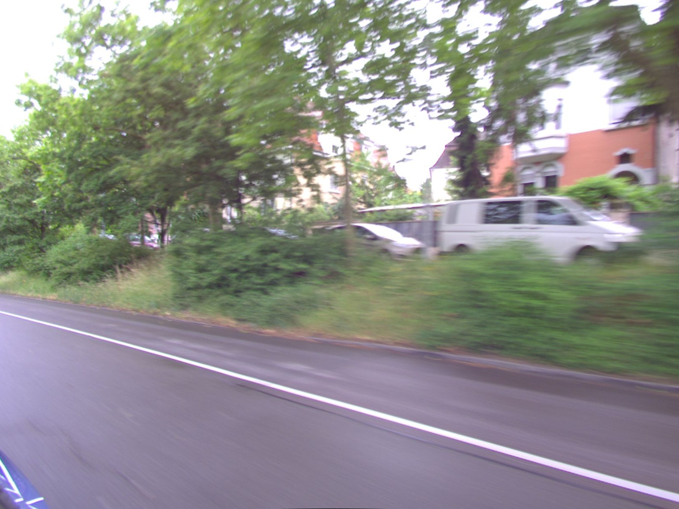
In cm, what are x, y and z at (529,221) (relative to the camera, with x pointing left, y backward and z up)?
(-451, -1009, 76)

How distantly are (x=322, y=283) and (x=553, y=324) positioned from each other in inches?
223

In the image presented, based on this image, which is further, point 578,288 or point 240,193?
point 240,193

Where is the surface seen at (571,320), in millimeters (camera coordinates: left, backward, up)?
(-3331, -6109, -926)

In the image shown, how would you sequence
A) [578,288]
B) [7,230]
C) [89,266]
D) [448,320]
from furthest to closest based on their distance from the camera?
[7,230]
[89,266]
[448,320]
[578,288]

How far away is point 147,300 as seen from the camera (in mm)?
14858

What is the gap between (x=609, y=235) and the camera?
898 centimetres

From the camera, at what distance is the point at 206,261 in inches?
467

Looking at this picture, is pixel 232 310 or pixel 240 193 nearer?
pixel 232 310

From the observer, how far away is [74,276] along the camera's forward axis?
21.4m

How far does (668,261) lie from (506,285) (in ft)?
9.39

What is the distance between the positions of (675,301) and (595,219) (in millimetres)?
3691

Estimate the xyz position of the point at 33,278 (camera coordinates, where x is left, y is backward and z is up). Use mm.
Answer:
(20592, -28328, -1574)

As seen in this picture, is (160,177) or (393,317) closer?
(393,317)

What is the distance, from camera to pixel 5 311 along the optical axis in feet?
49.8

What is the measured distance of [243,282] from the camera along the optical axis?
11.7 m

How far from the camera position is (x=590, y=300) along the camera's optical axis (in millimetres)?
6350

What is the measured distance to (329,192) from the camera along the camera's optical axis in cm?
3755

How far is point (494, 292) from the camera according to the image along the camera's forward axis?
24.2 feet

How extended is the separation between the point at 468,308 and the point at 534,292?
5.69 ft

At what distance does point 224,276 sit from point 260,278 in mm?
1118

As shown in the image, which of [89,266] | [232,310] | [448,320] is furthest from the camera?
[89,266]

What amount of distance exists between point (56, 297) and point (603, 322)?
2303cm
